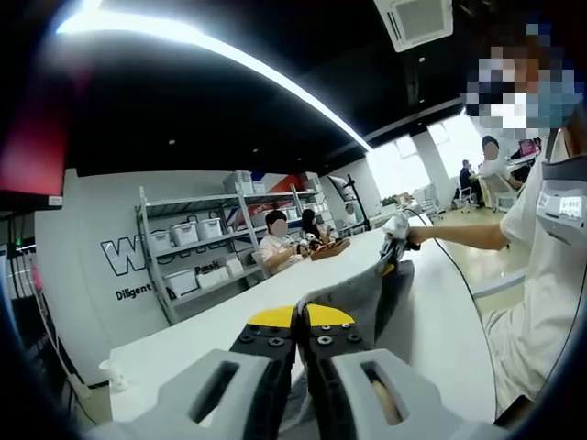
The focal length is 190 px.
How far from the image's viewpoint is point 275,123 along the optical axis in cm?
325.2

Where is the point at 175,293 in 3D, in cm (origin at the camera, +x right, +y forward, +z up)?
(-143.5, 185.1, -87.9)

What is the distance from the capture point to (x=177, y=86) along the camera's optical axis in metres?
1.534

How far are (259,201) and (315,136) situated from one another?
2107 mm

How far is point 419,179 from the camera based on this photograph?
5.110m

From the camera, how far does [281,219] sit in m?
1.959

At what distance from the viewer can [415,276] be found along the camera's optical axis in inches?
21.61

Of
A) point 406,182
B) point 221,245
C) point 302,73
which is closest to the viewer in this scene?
point 302,73

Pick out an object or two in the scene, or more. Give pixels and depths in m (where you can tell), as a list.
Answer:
- person [541,229]
- grey towel [367,293]
- small cup [115,374]
- white table [431,321]: 0.297 m
- wooden box [328,247]

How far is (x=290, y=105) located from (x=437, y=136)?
495.0cm

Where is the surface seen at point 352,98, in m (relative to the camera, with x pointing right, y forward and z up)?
(1.157, 3.316, 2.504)

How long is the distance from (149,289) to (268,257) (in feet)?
5.771

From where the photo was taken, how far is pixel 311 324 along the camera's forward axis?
3.24 inches

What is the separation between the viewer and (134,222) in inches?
77.16

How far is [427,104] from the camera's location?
378.1 centimetres

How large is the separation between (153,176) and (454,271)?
11.377 feet

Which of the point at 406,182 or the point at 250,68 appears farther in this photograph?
the point at 406,182

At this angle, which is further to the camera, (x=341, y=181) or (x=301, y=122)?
(x=301, y=122)
